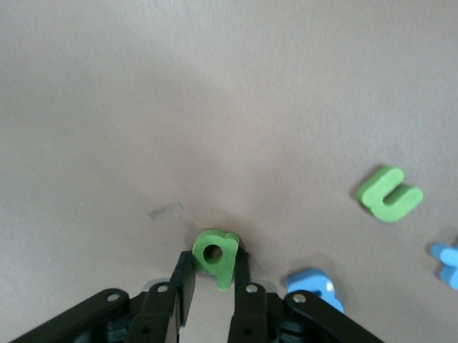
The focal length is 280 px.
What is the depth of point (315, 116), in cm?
14.1
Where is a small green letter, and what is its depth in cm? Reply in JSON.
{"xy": [390, 200], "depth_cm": 14.1}
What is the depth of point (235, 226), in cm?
15.4
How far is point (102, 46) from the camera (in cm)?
14.1
